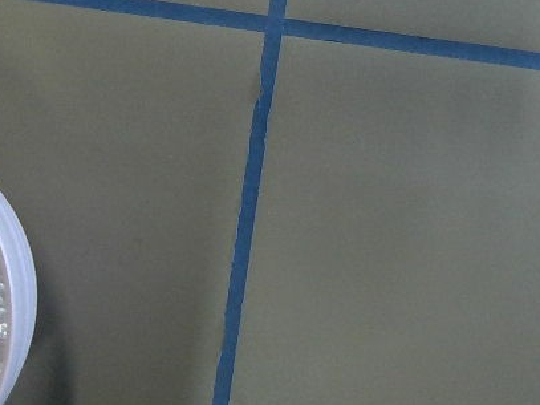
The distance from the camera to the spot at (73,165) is 0.376 metres.
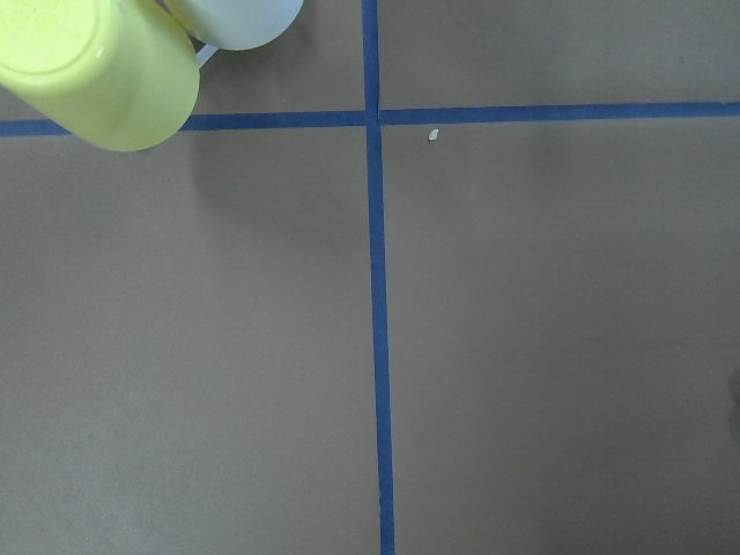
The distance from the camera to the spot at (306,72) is 0.343 metres.
